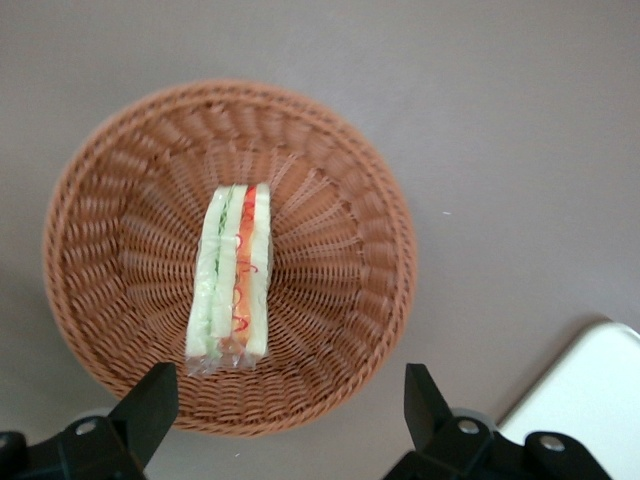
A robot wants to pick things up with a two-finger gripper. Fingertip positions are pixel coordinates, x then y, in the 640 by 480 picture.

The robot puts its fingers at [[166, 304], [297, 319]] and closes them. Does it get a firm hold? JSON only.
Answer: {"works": true}

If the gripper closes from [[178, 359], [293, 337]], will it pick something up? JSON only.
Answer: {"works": true}

